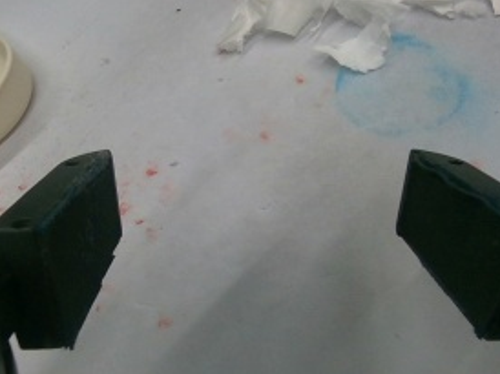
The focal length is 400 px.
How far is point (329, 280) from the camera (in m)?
0.118
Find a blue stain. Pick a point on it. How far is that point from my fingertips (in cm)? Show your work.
Where the fingertips would meet: pixel (256, 183), depth ≈ 10.8 cm
Blue stain: pixel (415, 95), depth ≈ 14.1 cm
Ahead = object depth − fingertip depth = 14.1 − 10.8 = 3.3 cm
Right of the fingertips ≈ 5.8 cm
Down from the fingertips ≈ -3.3 cm
Distance = √(ahead² + right² + down²) = √(3.3² + 5.8² + (-3.3)²) = 7.4 cm
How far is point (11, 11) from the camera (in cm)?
23.9
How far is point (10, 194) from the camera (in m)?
0.166
